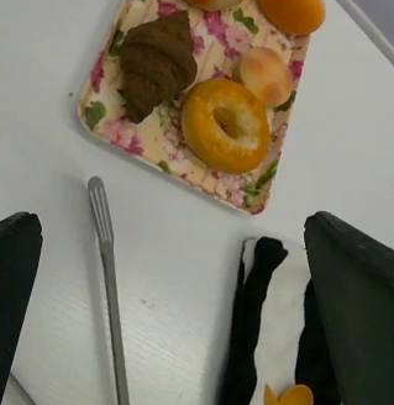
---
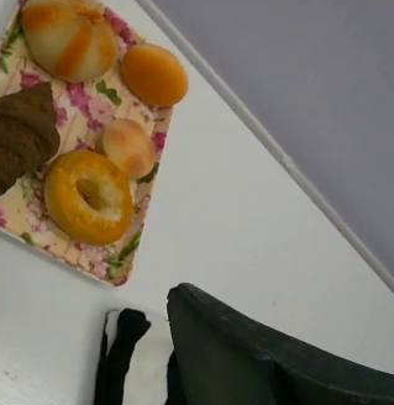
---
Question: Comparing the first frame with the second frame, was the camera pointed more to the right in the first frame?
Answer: no

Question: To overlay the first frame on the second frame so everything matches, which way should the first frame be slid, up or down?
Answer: down

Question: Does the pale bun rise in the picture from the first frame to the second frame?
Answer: no

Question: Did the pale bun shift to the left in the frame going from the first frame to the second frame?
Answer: yes

